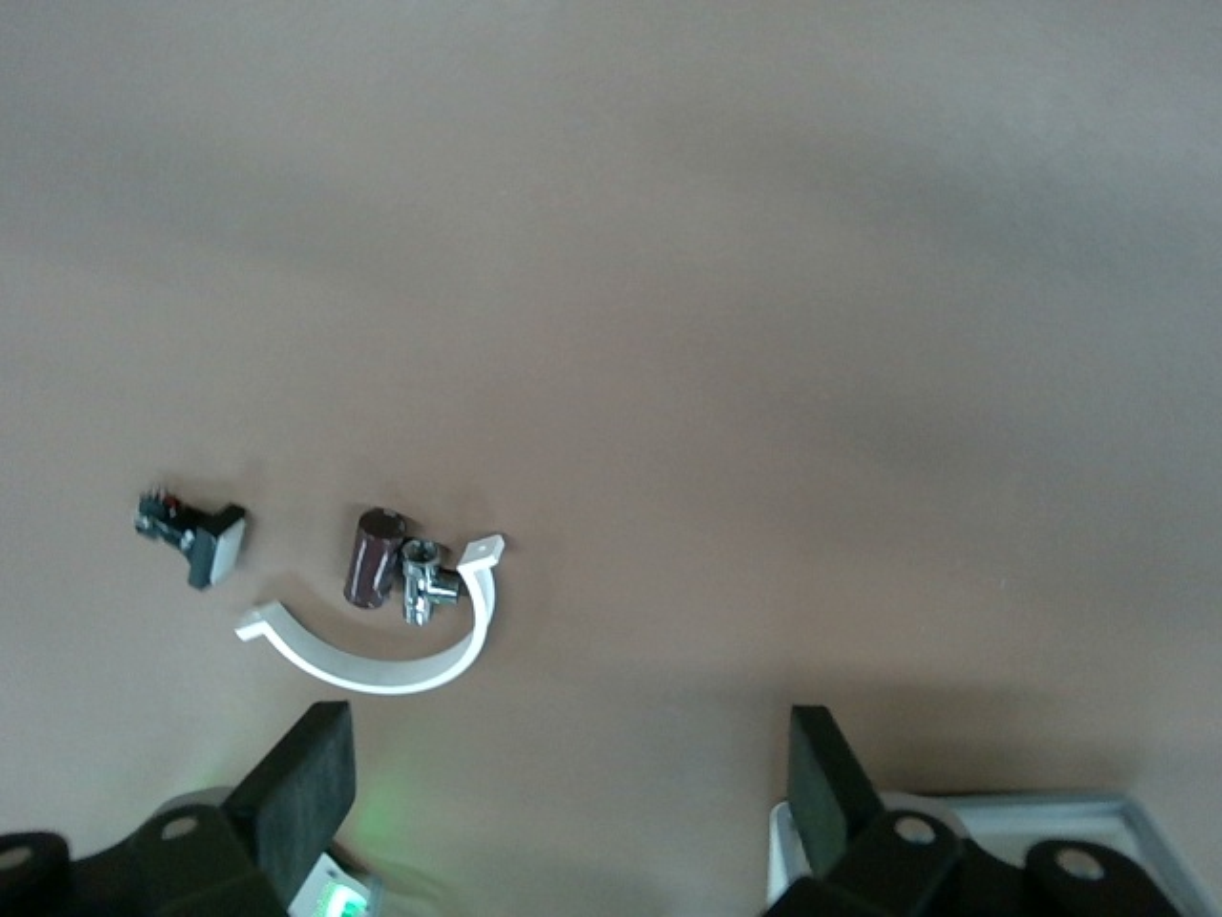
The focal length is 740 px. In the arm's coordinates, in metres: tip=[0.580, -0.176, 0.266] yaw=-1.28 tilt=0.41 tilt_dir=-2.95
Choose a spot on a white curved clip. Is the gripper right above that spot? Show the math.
White curved clip: at (371, 677)
Spot straight below the gripper: (616, 343)
Gap right in the picture ~ -0.179 m
Gap up in the picture ~ -0.242 m
Picture right, in the arm's axes = (cos(yaw), sin(yaw)) = (cos(-1.28), sin(-1.28)) = (0.287, -0.958)
Picture up, in the arm's axes = (-sin(yaw), cos(yaw)) = (0.958, 0.287)
Move = gap right * picture right + gap up * picture up = -0.179 * (0.287, -0.958) + (-0.242) * (0.958, 0.287) = (-0.283, 0.102) m
New position = tip + move = (0.580, -0.176) + (-0.283, 0.102) = (0.297, -0.074) m
Length of the move = sqrt((-0.283)**2 + 0.102**2) = 0.301 m
Lined up (within 0.02 m)? 0.301 >= 0.02, so no
